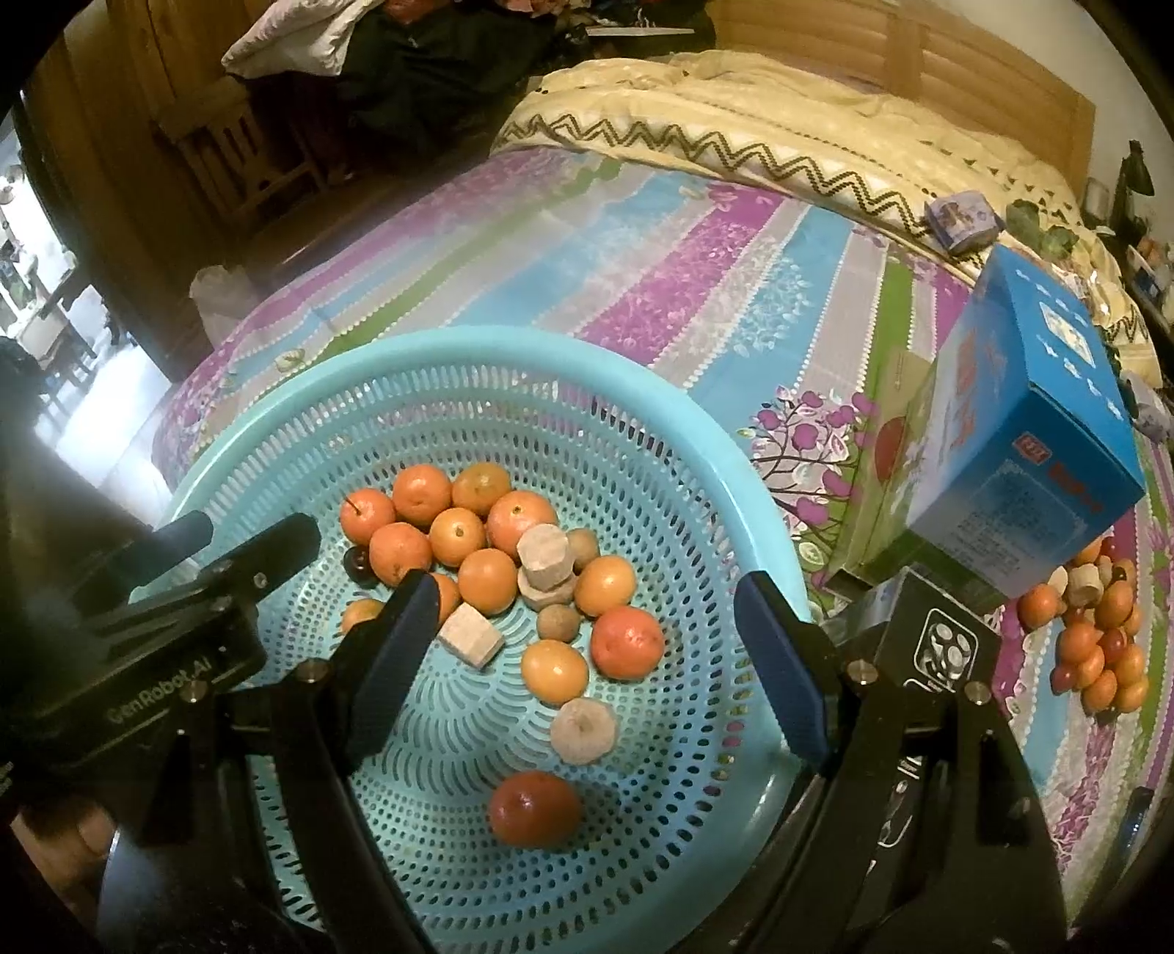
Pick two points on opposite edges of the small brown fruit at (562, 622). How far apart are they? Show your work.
Actual span ≈ 2.5 cm
Edges: (536, 619), (580, 625)
Apparent span = √((580 - 536)² + (625 - 619)²) = 44 px
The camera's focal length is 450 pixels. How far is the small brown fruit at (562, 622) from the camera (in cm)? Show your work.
Distance from the camera = focal length · actual span / apparent span = 450 · 2.5 / 44 = 25.6 cm
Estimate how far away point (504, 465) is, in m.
0.30
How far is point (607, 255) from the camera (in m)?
0.46
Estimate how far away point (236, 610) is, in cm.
8.0
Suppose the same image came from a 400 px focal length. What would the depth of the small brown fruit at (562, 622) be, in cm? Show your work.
Distance from the camera = focal length · actual span / apparent span = 400 · 2.5 / 44 = 22.7 cm
